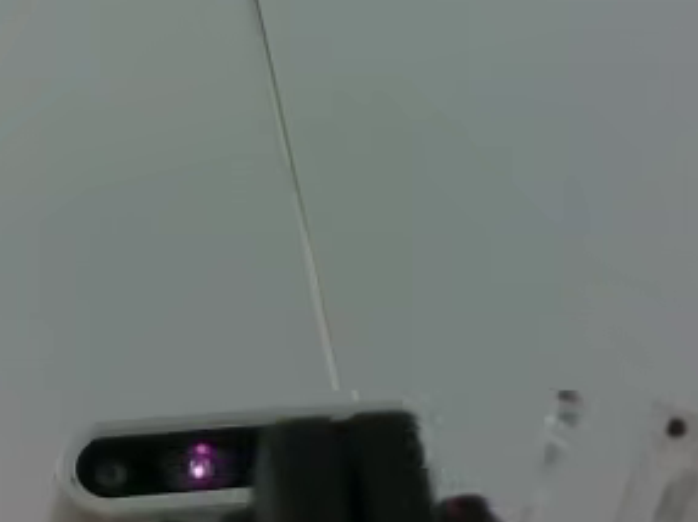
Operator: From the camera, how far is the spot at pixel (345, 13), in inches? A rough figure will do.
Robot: The spot at pixel (345, 13) sits about 26 in away.
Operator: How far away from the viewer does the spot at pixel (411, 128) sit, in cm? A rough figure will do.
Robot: It's about 67 cm away.
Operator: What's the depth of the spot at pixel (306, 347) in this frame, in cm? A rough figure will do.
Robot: It's 65 cm away.
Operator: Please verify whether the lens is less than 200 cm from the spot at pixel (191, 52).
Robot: yes
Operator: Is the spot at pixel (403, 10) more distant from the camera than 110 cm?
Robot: no
